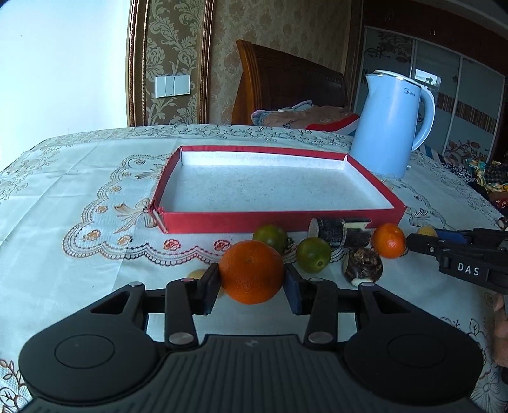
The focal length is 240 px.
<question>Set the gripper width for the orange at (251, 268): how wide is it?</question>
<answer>The orange at (251, 268): about 38 millimetres.</answer>
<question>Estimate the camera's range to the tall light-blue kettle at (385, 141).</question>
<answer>It's 448 millimetres away.</answer>
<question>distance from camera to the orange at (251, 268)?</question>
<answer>Roughly 133 millimetres.</answer>
